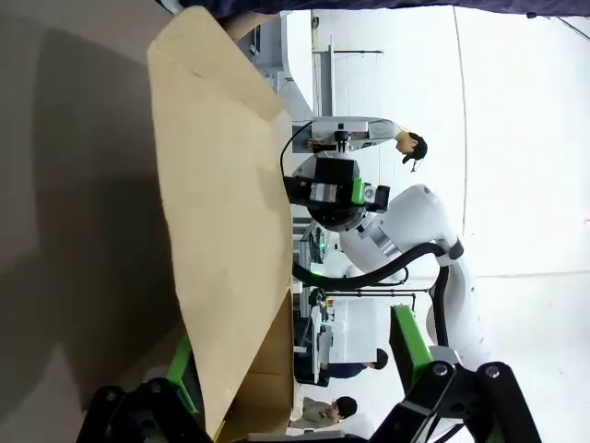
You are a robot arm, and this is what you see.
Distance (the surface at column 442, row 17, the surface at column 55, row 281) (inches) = 178.7
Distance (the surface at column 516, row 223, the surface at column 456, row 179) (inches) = 38.8
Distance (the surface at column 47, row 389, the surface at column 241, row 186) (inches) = 6.5
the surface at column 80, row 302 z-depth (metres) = 0.159
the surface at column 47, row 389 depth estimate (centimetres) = 12.3
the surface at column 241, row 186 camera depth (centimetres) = 20.1
